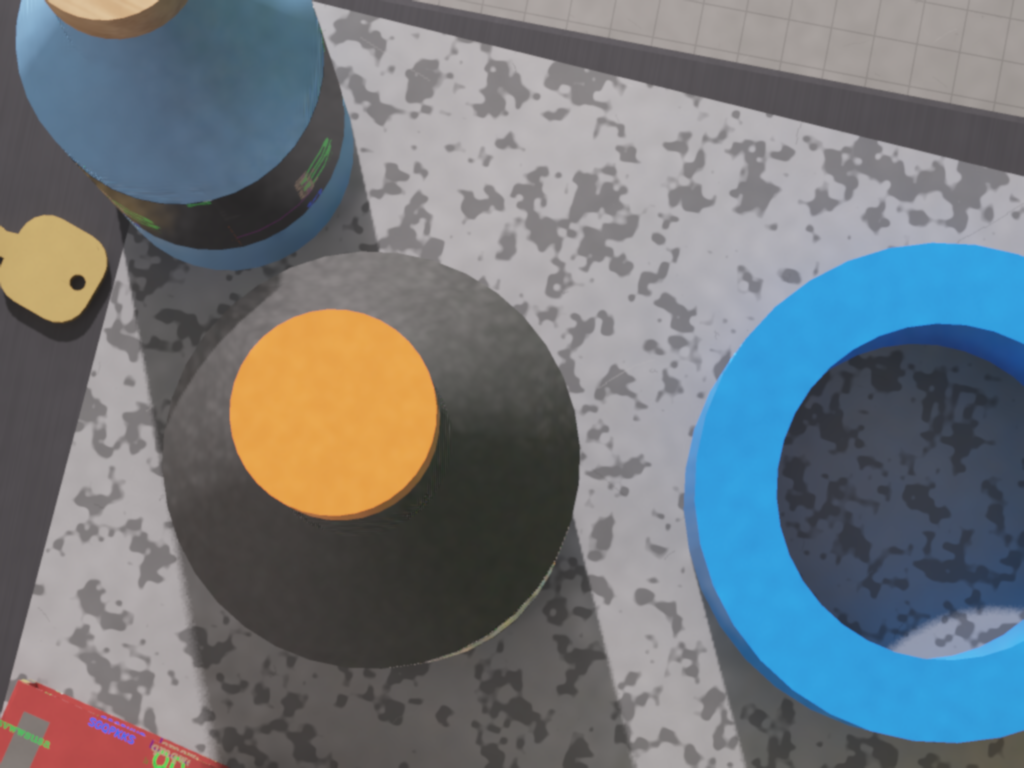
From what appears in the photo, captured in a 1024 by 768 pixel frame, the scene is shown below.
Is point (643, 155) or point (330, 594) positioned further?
point (643, 155)

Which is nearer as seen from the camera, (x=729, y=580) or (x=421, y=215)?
(x=729, y=580)

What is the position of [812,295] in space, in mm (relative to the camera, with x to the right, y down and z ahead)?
(68, -20, 709)

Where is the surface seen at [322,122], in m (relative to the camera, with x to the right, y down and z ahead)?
(-0.040, -0.056, 0.665)

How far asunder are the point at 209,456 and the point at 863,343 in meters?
0.213

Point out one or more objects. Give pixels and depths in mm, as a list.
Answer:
- key [51,267]: 755 mm

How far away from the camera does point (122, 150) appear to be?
23.95 inches

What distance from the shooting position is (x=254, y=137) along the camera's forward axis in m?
0.615

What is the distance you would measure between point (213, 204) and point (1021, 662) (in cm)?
20.9

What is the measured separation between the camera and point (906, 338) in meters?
0.739

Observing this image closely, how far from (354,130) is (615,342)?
0.269 ft

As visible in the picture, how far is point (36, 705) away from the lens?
73.0cm

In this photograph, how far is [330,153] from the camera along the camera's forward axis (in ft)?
2.297

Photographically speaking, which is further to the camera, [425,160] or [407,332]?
[425,160]

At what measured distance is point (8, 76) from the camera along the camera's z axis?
2.503 ft

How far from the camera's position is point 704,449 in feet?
2.316

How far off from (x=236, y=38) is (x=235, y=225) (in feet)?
0.328

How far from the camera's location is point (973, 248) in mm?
709
